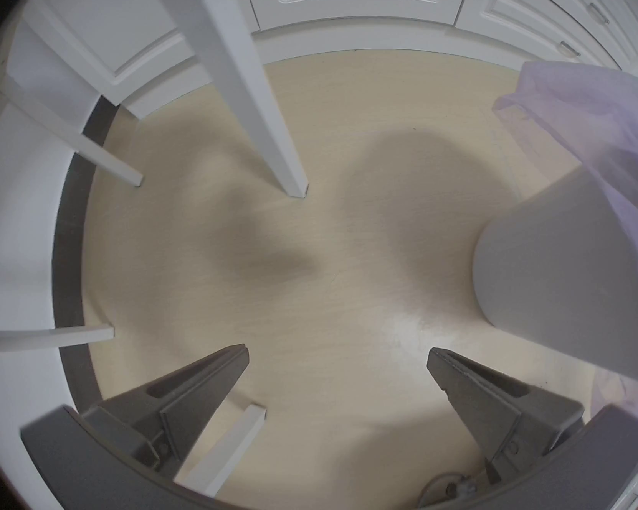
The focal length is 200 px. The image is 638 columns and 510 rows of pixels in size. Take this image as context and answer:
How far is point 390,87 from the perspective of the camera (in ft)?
0.943

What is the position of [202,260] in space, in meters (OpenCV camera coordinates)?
(-0.179, 0.009, 0.285)

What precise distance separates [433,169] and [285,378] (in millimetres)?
369

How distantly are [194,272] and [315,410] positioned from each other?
0.269m

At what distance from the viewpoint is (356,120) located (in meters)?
0.284

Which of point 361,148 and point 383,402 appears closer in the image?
point 383,402

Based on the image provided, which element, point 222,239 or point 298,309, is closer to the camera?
point 298,309

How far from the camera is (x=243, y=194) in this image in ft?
0.951

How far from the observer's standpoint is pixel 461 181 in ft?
0.814

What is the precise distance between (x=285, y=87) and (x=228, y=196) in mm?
246

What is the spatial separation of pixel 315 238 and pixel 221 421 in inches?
13.14

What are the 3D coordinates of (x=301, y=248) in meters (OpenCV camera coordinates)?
(-0.024, -0.009, 0.266)

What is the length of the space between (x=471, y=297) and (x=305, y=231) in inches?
9.80

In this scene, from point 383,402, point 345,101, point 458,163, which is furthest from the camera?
point 345,101

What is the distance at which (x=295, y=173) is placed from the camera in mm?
220

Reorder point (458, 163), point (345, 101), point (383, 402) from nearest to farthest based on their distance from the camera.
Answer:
point (383, 402)
point (458, 163)
point (345, 101)

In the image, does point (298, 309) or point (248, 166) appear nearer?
point (298, 309)

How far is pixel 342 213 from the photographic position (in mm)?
265

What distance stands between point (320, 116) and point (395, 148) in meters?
0.138

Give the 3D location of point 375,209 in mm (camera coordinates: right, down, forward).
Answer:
(76, -61, 259)

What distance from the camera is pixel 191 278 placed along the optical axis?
283 mm

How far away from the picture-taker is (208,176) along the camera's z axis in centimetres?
30.6

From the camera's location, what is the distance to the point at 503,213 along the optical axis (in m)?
0.233
